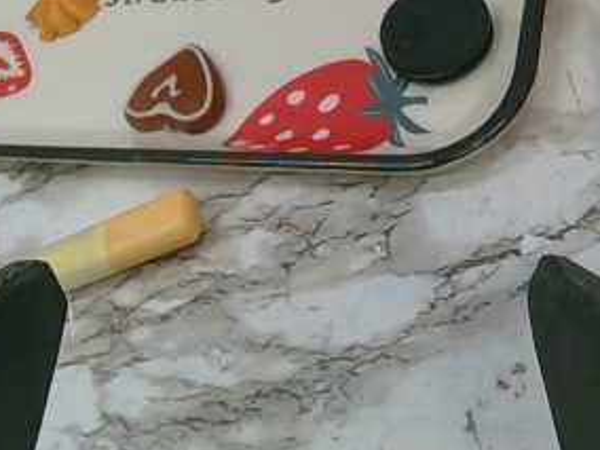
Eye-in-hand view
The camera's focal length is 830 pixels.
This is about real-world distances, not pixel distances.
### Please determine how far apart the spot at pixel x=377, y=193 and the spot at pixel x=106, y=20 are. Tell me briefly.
19.2 cm

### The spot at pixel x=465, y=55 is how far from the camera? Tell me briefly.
It's 31.7 cm away.

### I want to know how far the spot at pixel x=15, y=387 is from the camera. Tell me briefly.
Depth: 13.1 cm.

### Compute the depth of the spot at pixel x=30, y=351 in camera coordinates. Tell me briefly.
Roughly 13.7 cm from the viewpoint.

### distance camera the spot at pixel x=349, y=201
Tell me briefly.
32.7 cm from the camera.

